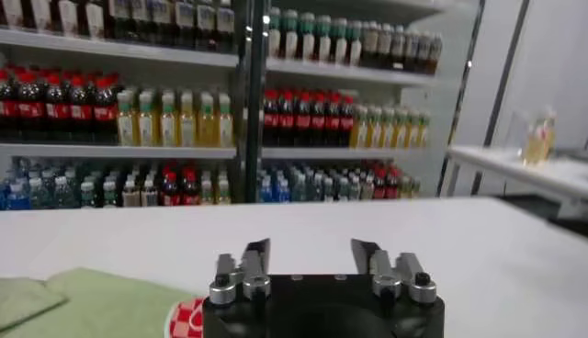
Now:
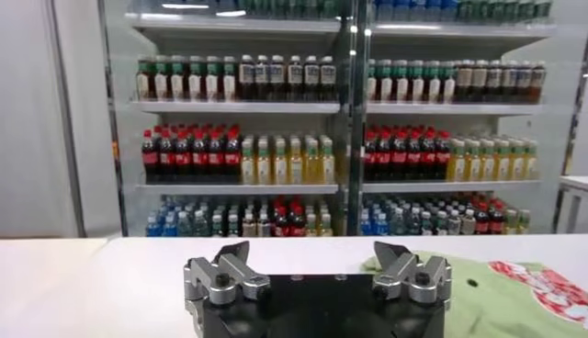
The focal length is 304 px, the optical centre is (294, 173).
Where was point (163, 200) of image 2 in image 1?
[14, 164]
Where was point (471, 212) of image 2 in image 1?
[371, 179]
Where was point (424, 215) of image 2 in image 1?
[327, 182]
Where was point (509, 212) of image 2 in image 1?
[404, 179]
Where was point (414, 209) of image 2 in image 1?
[317, 176]
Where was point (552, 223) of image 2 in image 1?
[437, 189]
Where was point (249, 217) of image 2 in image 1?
[130, 184]
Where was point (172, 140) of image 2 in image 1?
[13, 85]
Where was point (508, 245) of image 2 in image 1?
[389, 212]
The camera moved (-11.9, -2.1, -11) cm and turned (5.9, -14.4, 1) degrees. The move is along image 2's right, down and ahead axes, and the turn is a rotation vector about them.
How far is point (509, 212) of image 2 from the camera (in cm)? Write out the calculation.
Same point in image 1: (404, 179)
Lens distortion: small
Corrected for the turn = (404, 179) rotated by (-5.9, 14.4, -1) degrees = (503, 211)
Parallax in x = 503 − 509 = -6 px, too small to triangulate
Depth by eye ≈ 145.7 cm
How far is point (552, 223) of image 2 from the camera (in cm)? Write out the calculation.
Same point in image 1: (437, 189)
Lens distortion: small
Corrected for the turn = (437, 189) rotated by (-5.9, 14.4, -1) degrees = (549, 223)
Parallax in x = 549 − 552 = -3 px, too small to triangulate
Depth by eye ≈ 137.3 cm
